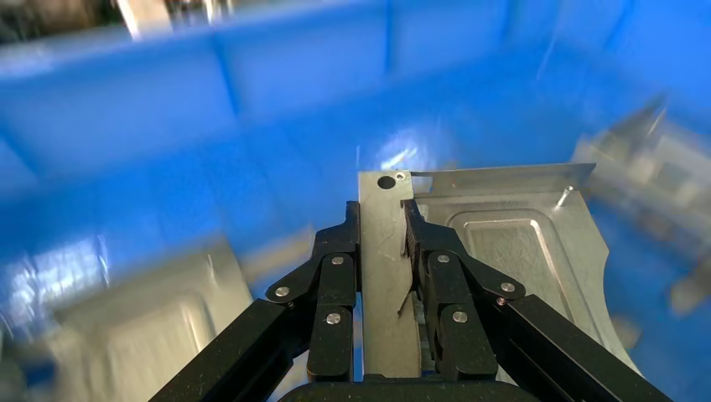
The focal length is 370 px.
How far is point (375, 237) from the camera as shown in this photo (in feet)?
0.511

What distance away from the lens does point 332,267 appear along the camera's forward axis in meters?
0.117

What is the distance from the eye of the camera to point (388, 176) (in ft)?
0.581
